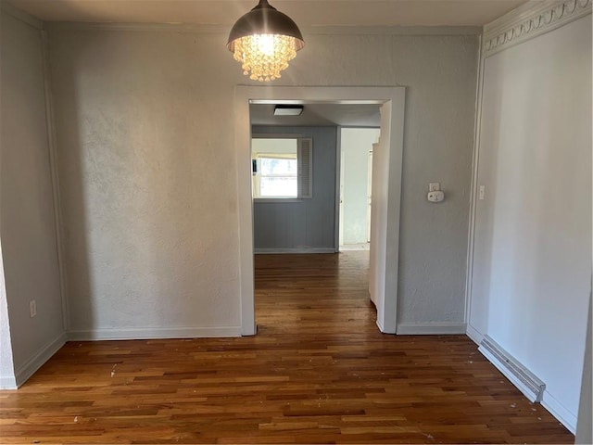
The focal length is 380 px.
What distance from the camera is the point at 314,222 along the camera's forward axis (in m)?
6.47

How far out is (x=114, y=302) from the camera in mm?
3082

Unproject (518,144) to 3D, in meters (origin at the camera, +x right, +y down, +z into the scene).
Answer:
(1.46, -0.51, 2.50)

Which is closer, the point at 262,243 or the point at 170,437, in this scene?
the point at 170,437

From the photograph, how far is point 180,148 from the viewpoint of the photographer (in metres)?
2.93

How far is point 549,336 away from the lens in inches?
87.7

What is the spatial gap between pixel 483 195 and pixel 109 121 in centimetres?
290

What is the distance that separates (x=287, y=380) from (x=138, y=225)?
163 centimetres

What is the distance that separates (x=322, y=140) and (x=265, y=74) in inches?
181

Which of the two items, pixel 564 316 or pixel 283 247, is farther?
pixel 283 247

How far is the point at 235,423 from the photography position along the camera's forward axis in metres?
2.11

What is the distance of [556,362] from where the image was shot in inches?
85.8

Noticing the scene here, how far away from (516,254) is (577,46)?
126 cm

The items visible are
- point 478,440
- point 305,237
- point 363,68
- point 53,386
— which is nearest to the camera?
point 478,440

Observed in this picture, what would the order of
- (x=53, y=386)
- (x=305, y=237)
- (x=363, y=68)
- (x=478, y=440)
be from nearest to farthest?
(x=478, y=440) < (x=53, y=386) < (x=363, y=68) < (x=305, y=237)

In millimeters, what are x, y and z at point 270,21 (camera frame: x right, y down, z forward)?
(-113, -857, 1623)

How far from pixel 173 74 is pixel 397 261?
7.47ft

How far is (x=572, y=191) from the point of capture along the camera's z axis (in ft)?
6.68

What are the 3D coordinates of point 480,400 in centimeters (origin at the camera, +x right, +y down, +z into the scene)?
(112, 108, 231)

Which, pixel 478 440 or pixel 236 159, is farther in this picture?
pixel 236 159

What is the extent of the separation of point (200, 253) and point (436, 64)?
7.76 ft

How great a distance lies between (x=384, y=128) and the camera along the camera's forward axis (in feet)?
10.2

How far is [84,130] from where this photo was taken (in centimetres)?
287
